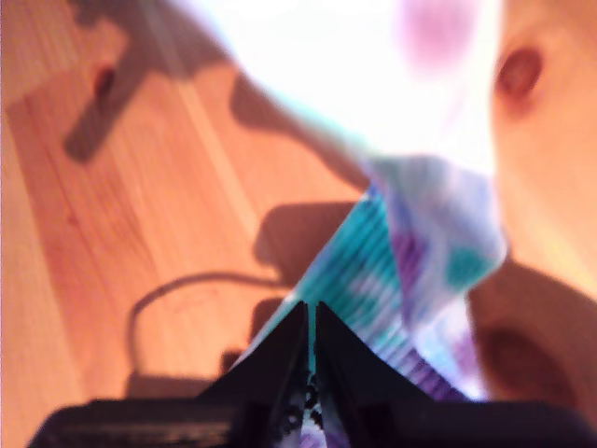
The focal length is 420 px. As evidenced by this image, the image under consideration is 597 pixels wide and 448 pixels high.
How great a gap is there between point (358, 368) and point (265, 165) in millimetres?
108

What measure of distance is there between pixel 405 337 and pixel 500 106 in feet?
0.305

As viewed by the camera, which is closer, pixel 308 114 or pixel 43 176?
pixel 308 114

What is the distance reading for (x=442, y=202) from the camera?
14.9cm

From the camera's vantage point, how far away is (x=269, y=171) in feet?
0.579

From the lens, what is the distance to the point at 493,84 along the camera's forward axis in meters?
0.163

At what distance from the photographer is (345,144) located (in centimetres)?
16.9

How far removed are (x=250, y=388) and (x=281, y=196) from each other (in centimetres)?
10.0

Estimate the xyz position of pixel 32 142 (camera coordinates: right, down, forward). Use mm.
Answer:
(-134, -40, 211)

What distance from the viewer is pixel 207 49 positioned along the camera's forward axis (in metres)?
0.200

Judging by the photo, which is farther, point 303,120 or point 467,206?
point 303,120

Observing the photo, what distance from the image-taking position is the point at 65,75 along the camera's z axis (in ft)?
0.713

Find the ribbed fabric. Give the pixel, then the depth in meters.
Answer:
[372, 270], 0.149 meters

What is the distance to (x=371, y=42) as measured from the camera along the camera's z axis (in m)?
0.171

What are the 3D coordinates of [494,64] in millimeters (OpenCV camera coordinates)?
(73, -61, 165)

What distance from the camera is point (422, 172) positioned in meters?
0.153

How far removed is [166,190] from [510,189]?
138 mm

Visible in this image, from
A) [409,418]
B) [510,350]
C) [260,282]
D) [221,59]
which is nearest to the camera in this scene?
[409,418]
